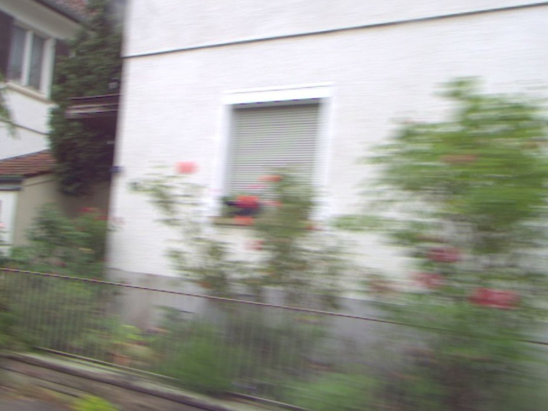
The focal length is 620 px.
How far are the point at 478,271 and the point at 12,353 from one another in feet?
14.6

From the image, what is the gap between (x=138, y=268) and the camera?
9.02 meters

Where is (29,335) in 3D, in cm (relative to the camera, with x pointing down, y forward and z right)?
(124, 598, -244)

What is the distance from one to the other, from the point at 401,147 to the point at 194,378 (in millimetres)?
2338

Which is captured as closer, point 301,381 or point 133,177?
point 301,381

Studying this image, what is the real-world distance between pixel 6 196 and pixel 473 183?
10.5 metres

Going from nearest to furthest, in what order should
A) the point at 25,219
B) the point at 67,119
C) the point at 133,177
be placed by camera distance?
the point at 133,177, the point at 67,119, the point at 25,219

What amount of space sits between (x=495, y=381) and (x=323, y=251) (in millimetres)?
2671

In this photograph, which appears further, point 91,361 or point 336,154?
point 336,154

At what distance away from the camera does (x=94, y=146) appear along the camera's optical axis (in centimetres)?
1185

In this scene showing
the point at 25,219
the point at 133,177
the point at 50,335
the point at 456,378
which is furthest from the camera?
the point at 25,219

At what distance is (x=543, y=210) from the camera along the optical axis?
3.61 meters

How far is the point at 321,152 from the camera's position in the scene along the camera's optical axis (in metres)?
7.78

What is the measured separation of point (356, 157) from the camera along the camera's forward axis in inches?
296

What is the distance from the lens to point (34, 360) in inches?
218

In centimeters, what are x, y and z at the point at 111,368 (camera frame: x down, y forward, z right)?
(145, 559, -152)

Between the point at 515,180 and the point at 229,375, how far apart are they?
8.16ft

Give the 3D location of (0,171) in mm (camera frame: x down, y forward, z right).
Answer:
(-710, 13499, -5960)

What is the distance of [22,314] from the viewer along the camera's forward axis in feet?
19.9

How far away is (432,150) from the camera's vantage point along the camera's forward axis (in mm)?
4586

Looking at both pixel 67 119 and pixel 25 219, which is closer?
pixel 67 119

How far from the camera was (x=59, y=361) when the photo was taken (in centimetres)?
562

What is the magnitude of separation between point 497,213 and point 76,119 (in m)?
8.53
